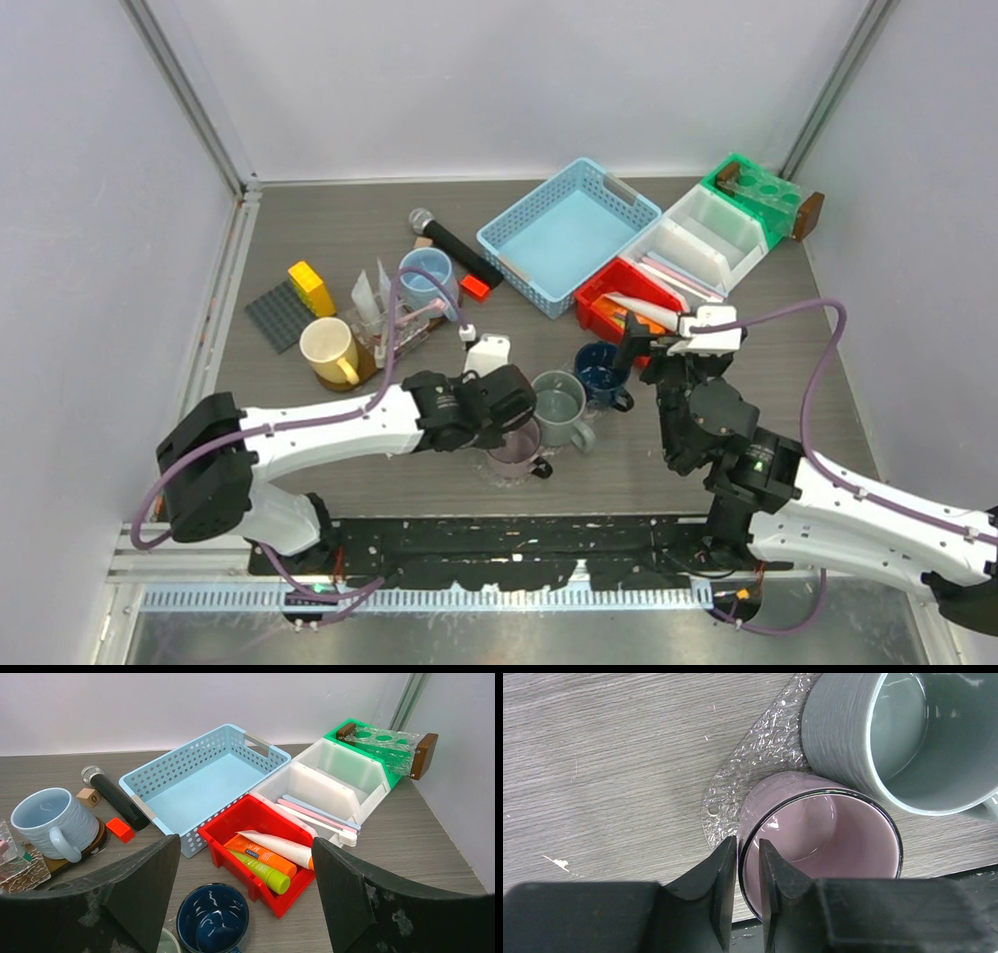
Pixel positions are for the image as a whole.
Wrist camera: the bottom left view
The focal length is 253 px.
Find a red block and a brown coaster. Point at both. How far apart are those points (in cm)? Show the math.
Red block: at (120, 830), depth ~ 48.4 cm
Brown coaster: at (99, 840), depth ~ 46.9 cm
Difference in the image plane ~ 3.7 cm
Depth difference = 48.4 - 46.9 = 1.5 cm
Straight-line distance = sqrt(difference in the image plane**2 + depth difference**2) = sqrt(3.7**2 + 1.5**2) = 4.0 cm
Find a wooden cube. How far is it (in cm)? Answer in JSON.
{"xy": [88, 797], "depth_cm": 54.4}
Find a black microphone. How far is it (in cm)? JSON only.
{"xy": [113, 799], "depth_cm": 53.0}
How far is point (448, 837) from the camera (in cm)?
47.8
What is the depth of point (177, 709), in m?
0.640
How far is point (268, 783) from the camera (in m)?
0.486
